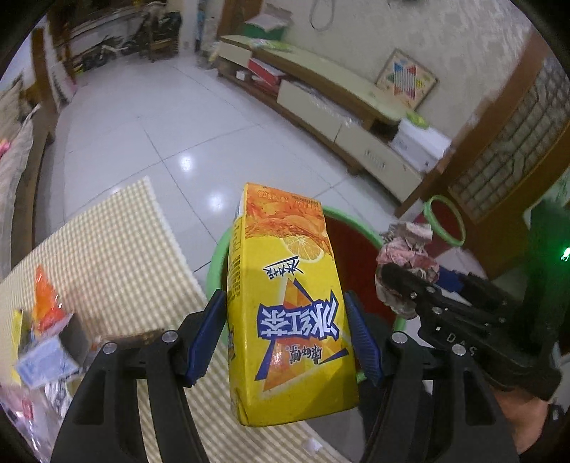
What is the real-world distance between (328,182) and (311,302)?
3.269ft

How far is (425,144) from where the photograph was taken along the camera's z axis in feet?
2.47

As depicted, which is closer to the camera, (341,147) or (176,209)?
(176,209)

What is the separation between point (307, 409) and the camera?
7.2 cm

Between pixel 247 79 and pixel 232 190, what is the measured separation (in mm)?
1027

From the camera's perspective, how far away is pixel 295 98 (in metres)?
1.06

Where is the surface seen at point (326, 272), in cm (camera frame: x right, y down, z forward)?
(2.2, 1.7, 11.5)

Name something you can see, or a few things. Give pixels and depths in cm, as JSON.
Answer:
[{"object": "checked tablecloth", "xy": [118, 242], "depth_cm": 23.8}, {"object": "yellow iced-tea carton", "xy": [285, 306], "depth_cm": 9.5}]

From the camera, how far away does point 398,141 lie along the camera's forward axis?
0.85m

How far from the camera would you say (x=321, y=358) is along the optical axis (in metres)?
0.09

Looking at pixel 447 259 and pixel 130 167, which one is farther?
pixel 447 259

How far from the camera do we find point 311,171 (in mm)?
1041

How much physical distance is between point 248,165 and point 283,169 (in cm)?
16.7

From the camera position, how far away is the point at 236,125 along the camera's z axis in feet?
3.69

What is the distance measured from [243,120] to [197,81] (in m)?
0.84

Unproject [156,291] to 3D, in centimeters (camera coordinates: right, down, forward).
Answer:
(-15.3, 6.2, 22.5)

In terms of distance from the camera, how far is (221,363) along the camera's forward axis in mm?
203

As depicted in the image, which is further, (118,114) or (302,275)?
(118,114)
